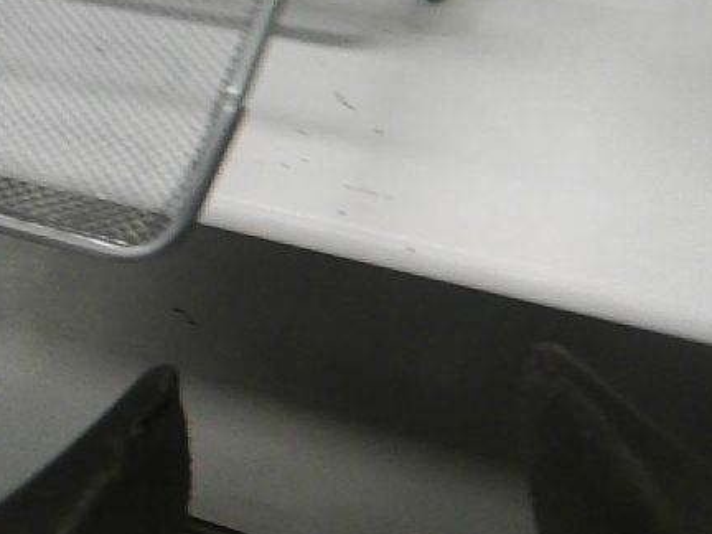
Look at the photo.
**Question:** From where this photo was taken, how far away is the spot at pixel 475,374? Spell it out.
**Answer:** one hundred four centimetres

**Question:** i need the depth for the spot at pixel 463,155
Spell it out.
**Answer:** thirty-two centimetres

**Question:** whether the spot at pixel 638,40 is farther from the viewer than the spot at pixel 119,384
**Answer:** no

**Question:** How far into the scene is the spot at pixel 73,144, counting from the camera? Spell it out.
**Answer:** thirty-five centimetres

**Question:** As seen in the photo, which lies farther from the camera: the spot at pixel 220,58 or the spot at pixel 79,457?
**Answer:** the spot at pixel 220,58

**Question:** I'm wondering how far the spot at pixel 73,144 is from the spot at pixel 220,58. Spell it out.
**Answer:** seven centimetres

